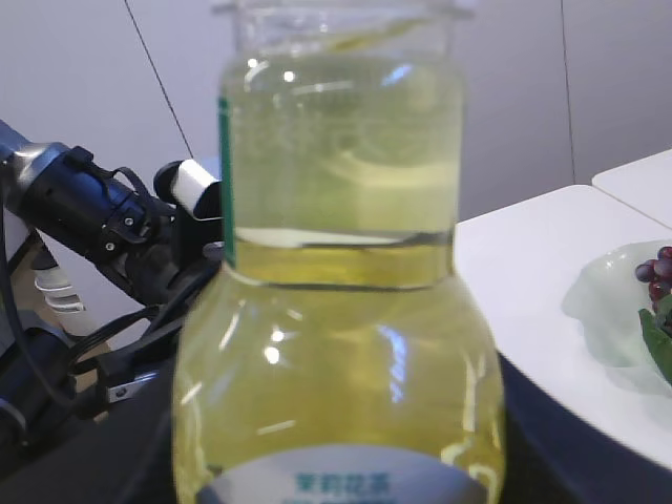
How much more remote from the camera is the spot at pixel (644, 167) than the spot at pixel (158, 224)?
The spot at pixel (644, 167) is 43.2 cm farther back.

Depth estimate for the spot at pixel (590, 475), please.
Looks like 6.4 cm.

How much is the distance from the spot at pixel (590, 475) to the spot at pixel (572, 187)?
roughly 83.5 cm

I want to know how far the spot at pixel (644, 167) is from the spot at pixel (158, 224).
I'd say 75.8 cm.

